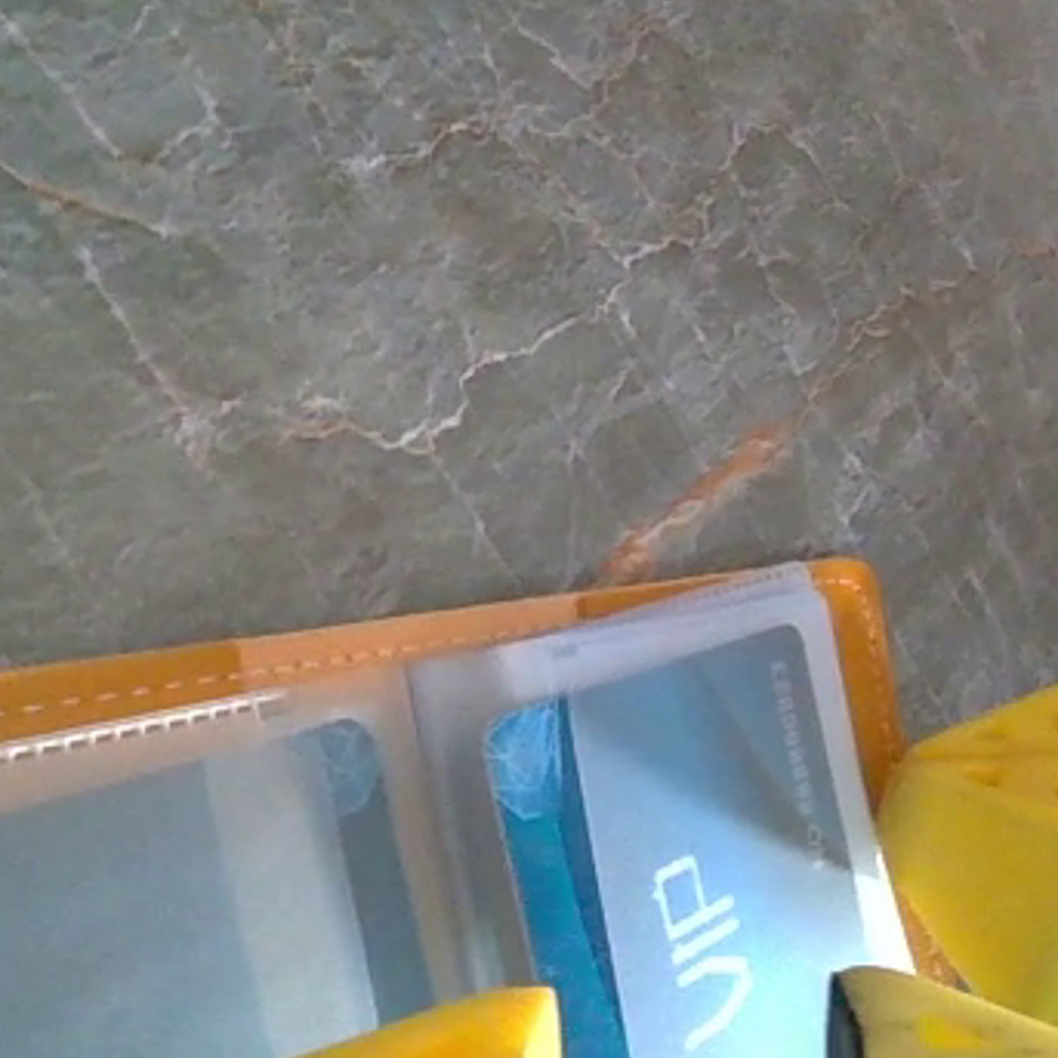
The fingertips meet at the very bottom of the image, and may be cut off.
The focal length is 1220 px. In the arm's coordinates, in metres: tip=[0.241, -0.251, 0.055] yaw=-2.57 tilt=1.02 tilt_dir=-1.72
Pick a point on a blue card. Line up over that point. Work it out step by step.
Blue card: pixel (529, 834)
Going straight down, the gripper lands at: (390, 1006)
Offset right in the picture ≈ 0.013 m
Offset up in the picture ≈ 0.018 m
Picture right, in the arm's axes = (cos(yaw), sin(yaw)) = (cos(-2.57), sin(-2.57)) = (-0.841, -0.541)
Picture up, in the arm's axes = (-sin(yaw), cos(yaw)) = (0.541, -0.841)
Move = offset right × picture right + offset up × picture up = 0.013 × (-0.841, -0.541) + 0.018 × (0.541, -0.841) = (-0.001, -0.022) m
New position = tip + move = (0.241, -0.251) + (-0.001, -0.022) = (0.240, -0.273) m
Distance to move = √((-0.001)² + (-0.022)²) = 0.022 m
Lined up before moving (within 0.02 m)? 0.022 ≥ 0.02, so no
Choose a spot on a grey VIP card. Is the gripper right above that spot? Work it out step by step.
Grey VIP card: pixel (714, 865)
Going straight down, the gripper lands at: (390, 1006)
Offset right in the picture ≈ 0.035 m
Offset up in the picture ≈ 0.014 m
Picture right, in the arm's axes = (cos(yaw), sin(yaw)) = (cos(-2.57), sin(-2.57)) = (-0.841, -0.541)
Picture up, in the arm's axes = (-sin(yaw), cos(yaw)) = (0.541, -0.841)
Move = offset right × picture right + offset up × picture up = 0.035 × (-0.841, -0.541) + 0.014 × (0.541, -0.841) = (-0.022, -0.031) m
New position = tip + move = (0.241, -0.251) + (-0.022, -0.031) = (0.219, -0.282) m
Distance to move = √((-0.022)² + (-0.031)²) = 0.038 m
Lined up (within 0.02 m)? 0.038 ≥ 0.02, so no
